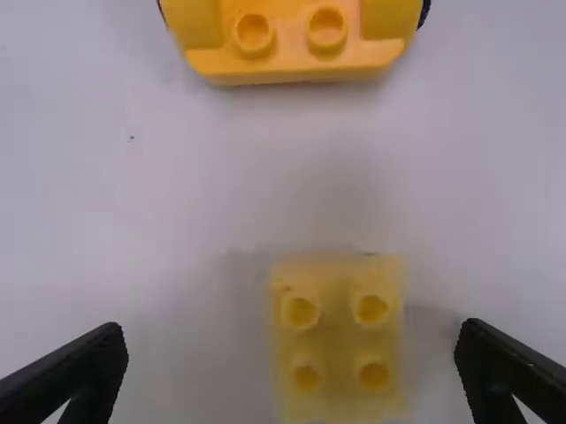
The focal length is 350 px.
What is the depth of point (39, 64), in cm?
10.7
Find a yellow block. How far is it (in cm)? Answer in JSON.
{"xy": [236, 41], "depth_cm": 7.9}
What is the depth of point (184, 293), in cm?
11.0
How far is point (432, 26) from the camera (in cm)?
9.4
